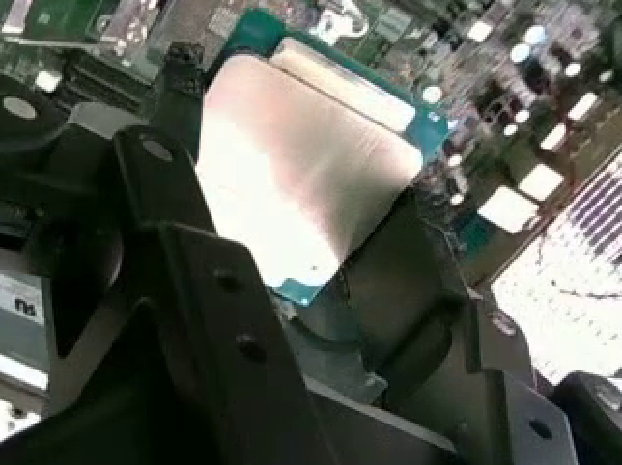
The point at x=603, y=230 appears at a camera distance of 40.8 centimetres.
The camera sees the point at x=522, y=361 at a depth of 11.5 centimetres.
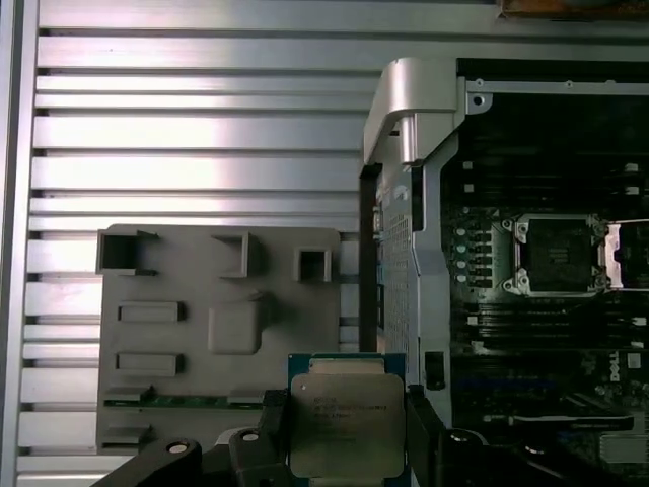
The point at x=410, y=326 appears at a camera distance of 22.5 centimetres.
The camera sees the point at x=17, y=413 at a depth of 36.9 centimetres.
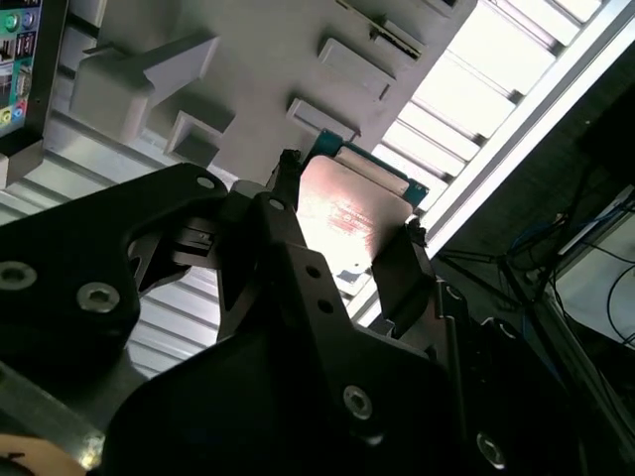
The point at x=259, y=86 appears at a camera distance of 29.6 centimetres.
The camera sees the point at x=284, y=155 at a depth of 14.1 centimetres.
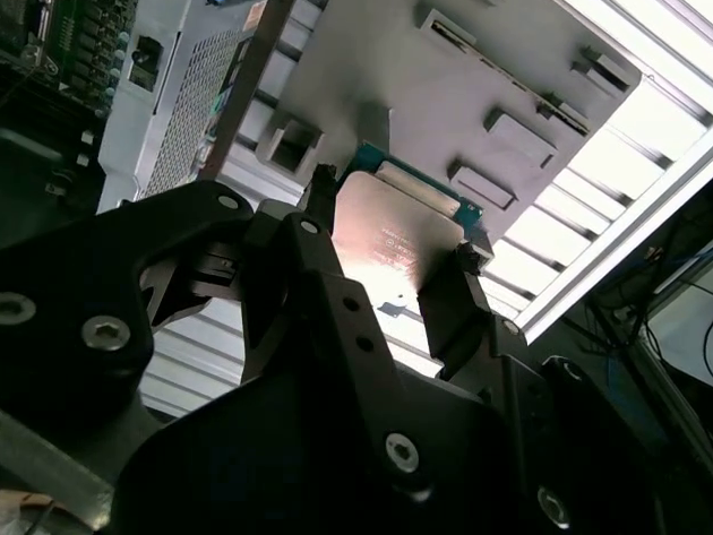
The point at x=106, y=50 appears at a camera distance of 30.8 centimetres.
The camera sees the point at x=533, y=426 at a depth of 8.1 centimetres.
